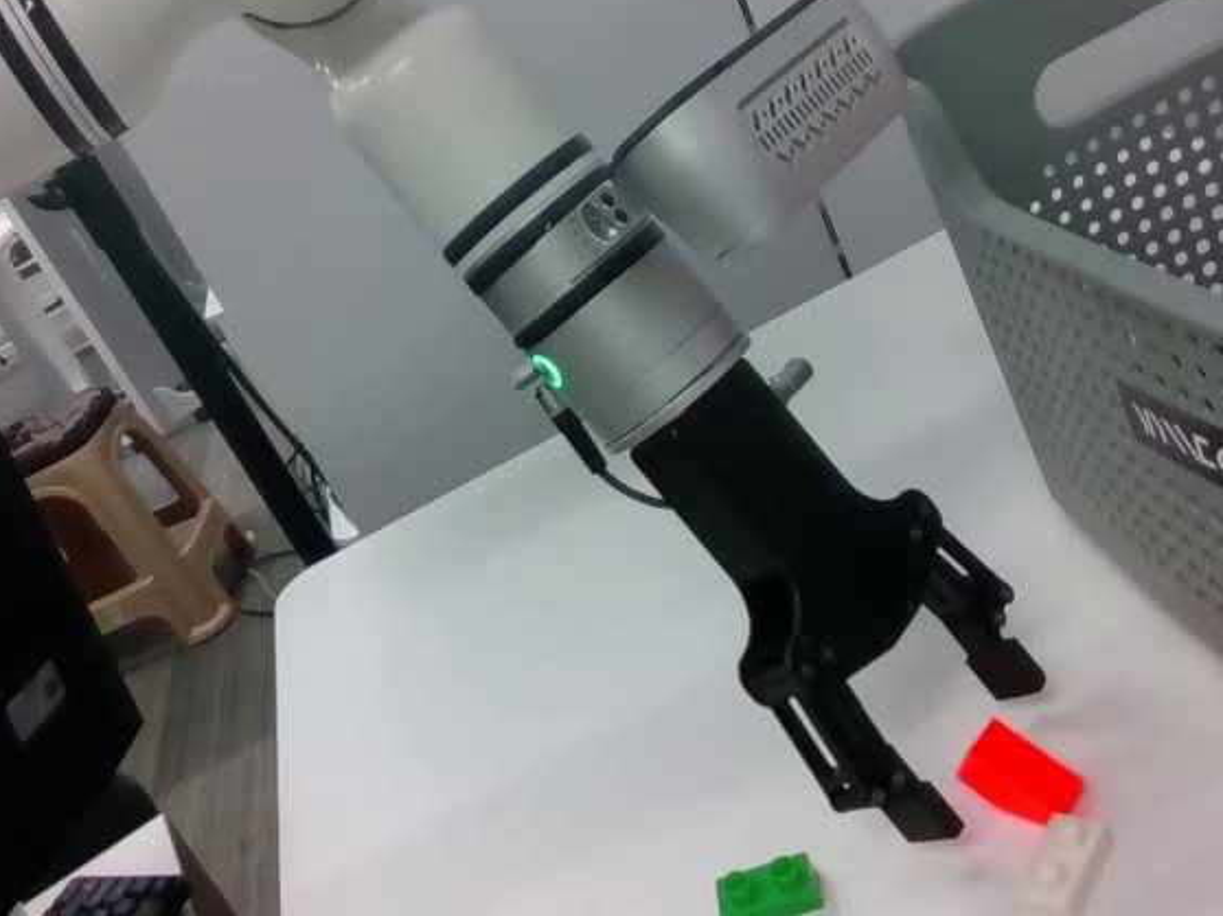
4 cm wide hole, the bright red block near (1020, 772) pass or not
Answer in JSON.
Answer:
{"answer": true}
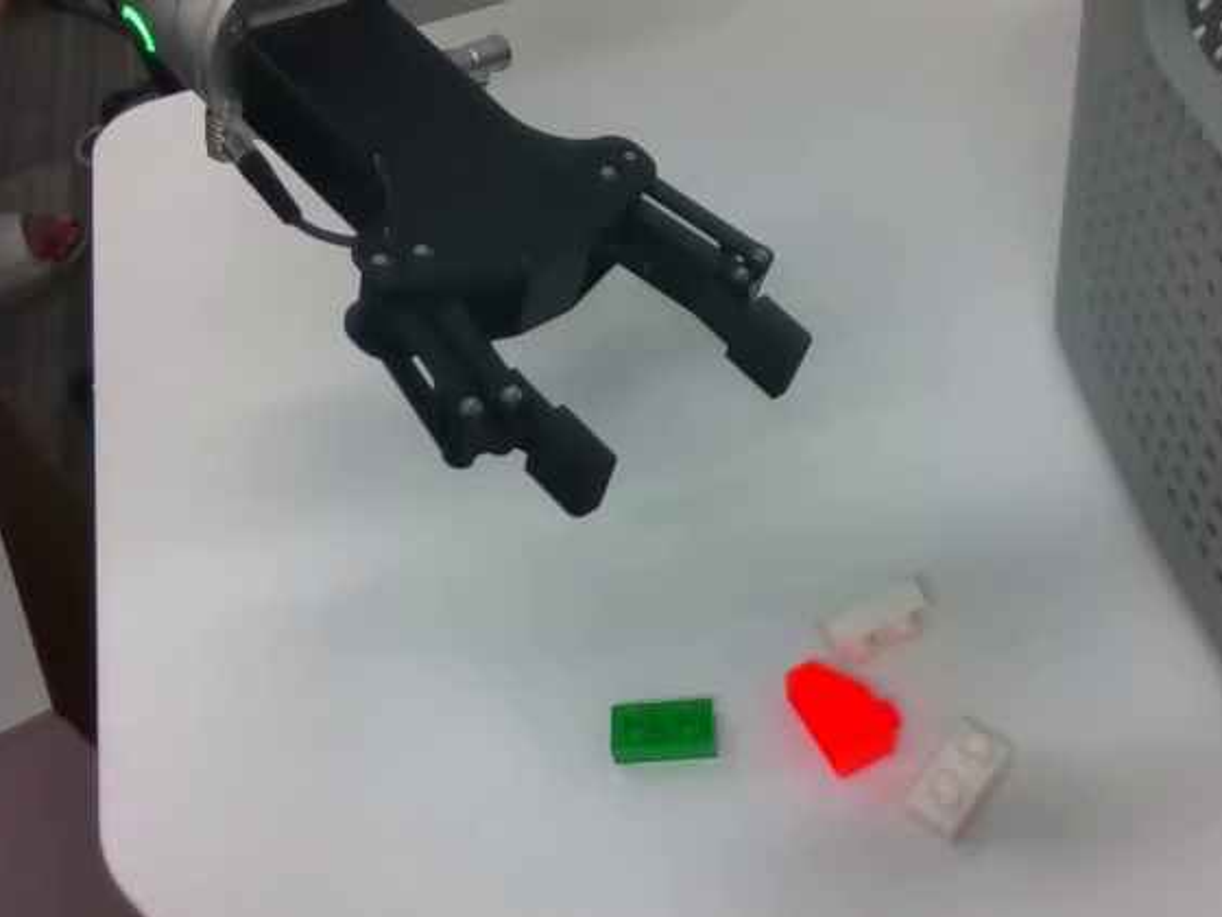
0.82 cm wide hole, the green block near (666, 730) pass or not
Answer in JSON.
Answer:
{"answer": false}
